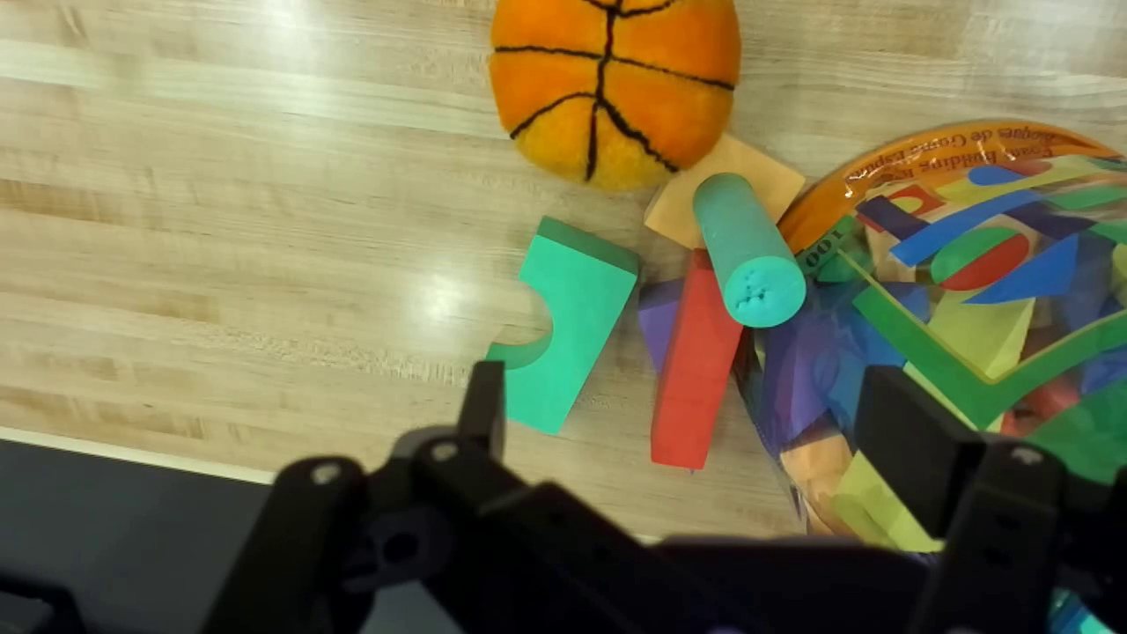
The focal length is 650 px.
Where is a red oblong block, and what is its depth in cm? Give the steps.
Pixel: (706, 328)
Edges: (667, 353), (730, 369)
Size in pixels = √((730 − 667)² + (369 − 353)²) = 65 px
Actual size ≈ 4.0 cm
Depth = focal length × actual size / size in pixels = 650 × 4.0 / 65 = 40.0 cm
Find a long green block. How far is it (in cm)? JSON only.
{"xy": [581, 269], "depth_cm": 43.6}
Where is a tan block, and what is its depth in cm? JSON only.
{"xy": [733, 157], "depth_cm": 40.5}
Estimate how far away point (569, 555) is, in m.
0.082
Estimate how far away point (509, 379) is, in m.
0.480
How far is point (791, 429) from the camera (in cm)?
38.1
